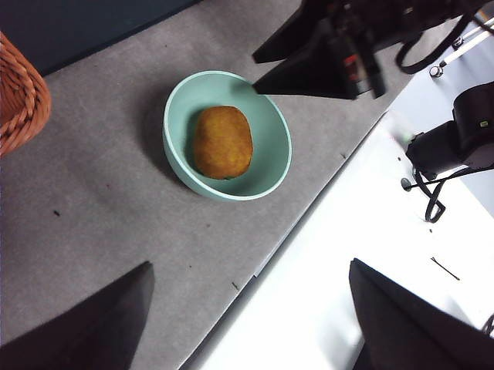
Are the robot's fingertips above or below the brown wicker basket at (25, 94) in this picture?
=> below
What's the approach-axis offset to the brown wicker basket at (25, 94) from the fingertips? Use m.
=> about 0.129 m
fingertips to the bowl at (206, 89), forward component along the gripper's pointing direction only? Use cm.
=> about 23.4 cm
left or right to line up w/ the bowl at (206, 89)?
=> left
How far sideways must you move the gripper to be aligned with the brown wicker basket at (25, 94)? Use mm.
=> left 148 mm
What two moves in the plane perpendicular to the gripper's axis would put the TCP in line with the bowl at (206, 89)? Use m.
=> left 0.044 m, up 0.041 m
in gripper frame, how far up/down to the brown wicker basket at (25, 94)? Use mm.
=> up 47 mm
